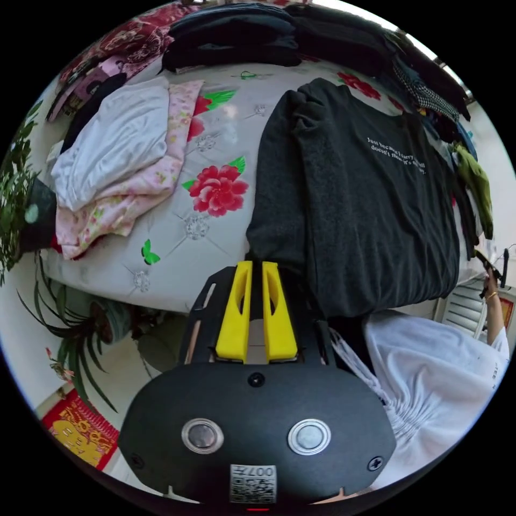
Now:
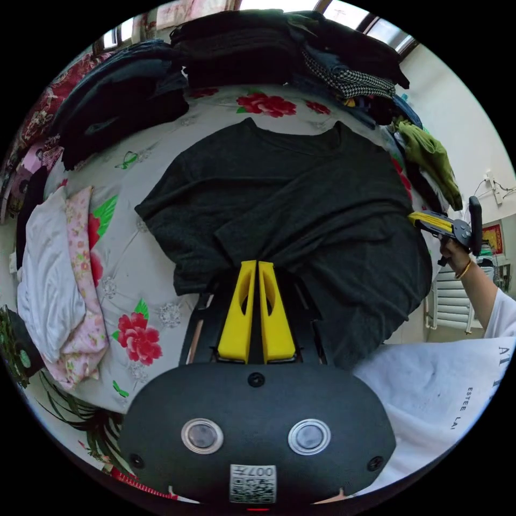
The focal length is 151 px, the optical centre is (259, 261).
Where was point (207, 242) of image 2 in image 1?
[323, 134]
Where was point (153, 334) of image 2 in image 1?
[241, 187]
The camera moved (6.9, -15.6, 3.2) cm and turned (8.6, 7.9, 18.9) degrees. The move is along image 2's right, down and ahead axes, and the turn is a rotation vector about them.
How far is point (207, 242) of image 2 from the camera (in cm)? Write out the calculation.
Same point in image 1: (323, 134)
Lens distortion: too large to triangulate
Estimated depth ≈ 16.7 cm
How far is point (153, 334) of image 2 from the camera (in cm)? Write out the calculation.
Same point in image 1: (241, 187)
Lens distortion: too large to triangulate
Estimated depth ≈ 16.4 cm
